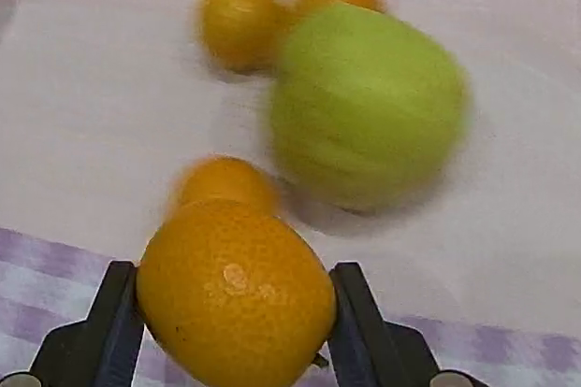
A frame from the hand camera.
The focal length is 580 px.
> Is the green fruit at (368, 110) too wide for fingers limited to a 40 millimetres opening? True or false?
True.
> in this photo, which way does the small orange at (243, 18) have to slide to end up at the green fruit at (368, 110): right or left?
Right.
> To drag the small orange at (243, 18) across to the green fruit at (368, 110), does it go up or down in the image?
Down.
